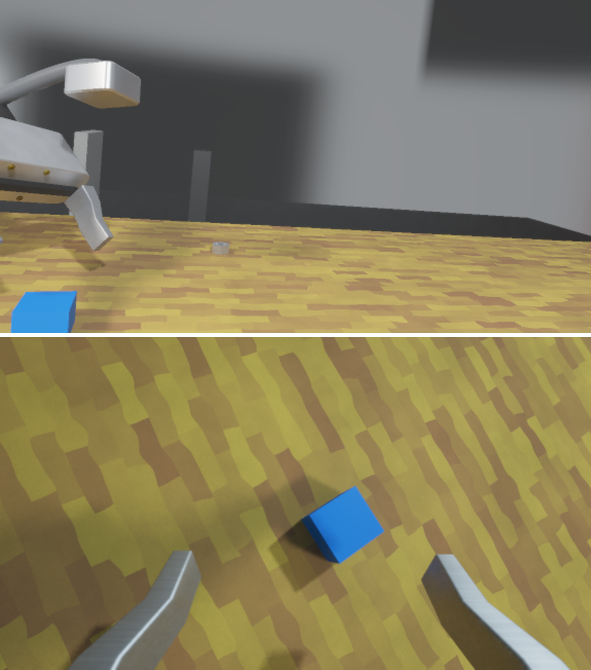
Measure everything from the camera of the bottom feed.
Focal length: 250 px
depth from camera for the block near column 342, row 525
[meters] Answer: 0.146 meters
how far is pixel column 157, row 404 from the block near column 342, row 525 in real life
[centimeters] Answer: 13.9 centimeters
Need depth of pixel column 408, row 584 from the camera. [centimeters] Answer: 17.2 centimeters
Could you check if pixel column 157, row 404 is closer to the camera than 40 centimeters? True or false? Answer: true
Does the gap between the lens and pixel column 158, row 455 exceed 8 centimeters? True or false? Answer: true
